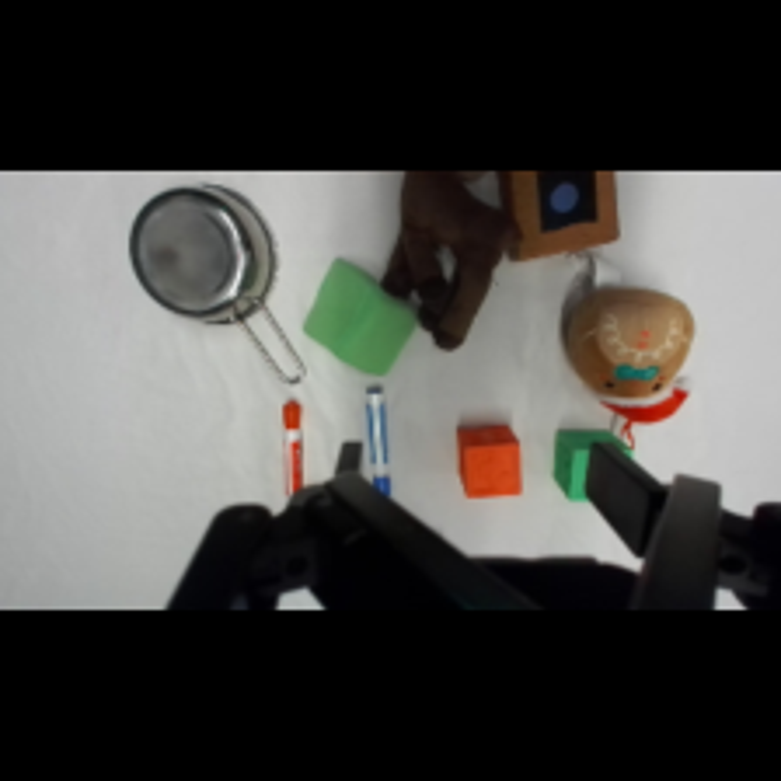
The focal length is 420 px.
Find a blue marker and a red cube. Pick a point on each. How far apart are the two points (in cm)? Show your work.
Blue marker: at (378, 437), depth ≈ 45.4 cm
Red cube: at (489, 458), depth ≈ 42.3 cm
Gap in the image plane ≈ 11.4 cm
Depth gap = 45.4 − 42.3 = 3.1 cm
Straight-line distance = √(gap in the image plane² + depth gap²) = √(11.4² + 3.1²) = 11.8 cm
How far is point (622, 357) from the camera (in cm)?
36.4
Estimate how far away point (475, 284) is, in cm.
37.5
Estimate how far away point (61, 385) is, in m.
0.466
